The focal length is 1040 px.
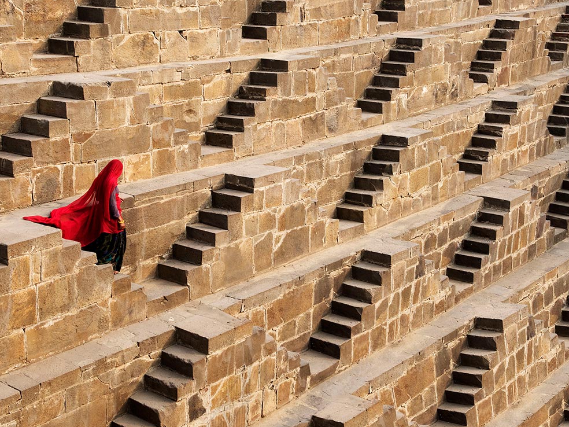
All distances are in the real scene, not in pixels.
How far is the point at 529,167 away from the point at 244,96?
6.09 meters

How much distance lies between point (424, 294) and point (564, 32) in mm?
9389

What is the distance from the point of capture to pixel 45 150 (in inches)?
406

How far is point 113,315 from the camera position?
9.86 m

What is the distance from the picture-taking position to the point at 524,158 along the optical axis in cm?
1744

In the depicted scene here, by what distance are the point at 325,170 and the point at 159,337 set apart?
14.5 feet

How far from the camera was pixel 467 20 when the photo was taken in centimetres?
1873

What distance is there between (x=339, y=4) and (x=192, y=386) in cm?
782

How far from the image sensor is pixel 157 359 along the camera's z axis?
9.90 m

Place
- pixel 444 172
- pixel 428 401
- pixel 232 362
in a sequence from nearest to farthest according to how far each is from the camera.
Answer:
pixel 232 362, pixel 428 401, pixel 444 172

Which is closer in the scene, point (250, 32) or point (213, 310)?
point (213, 310)

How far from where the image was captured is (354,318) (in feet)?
40.2

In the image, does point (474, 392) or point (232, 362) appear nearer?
point (232, 362)

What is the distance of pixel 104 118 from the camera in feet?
35.7

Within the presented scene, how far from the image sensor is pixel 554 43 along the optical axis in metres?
20.3

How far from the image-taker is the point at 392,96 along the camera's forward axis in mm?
15495

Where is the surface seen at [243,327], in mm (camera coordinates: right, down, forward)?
(-405, 1116, 10209)

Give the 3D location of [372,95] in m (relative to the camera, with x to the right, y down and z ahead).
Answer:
(1.33, -1.78, 15.63)

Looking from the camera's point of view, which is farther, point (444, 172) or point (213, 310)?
point (444, 172)

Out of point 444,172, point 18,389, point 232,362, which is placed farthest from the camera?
point 444,172

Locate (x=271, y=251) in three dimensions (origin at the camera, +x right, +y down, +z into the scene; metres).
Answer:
(-0.15, 0.43, 11.98)

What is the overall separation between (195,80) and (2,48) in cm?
255

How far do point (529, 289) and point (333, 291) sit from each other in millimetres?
3825
